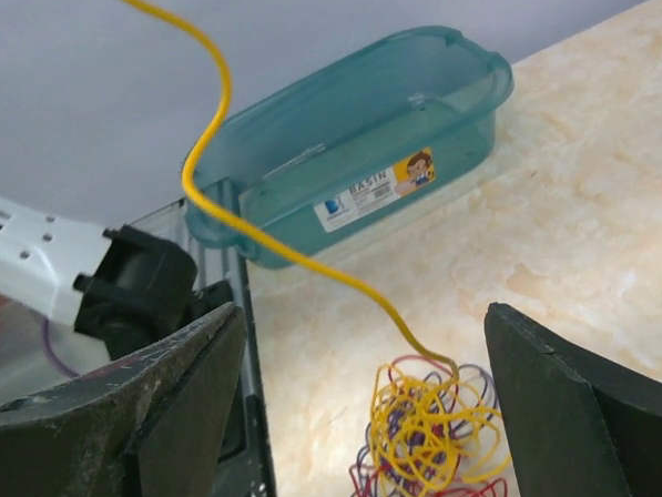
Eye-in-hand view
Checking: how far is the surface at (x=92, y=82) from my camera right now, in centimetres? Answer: About 58.1 centimetres
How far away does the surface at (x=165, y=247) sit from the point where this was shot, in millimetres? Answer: About 391 millimetres
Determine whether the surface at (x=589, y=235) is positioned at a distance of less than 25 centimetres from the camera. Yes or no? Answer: No
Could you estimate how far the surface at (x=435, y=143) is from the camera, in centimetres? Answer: About 44.9 centimetres
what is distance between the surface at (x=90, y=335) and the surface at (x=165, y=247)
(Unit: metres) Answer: About 0.083 metres
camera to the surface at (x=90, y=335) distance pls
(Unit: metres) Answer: About 0.373 metres
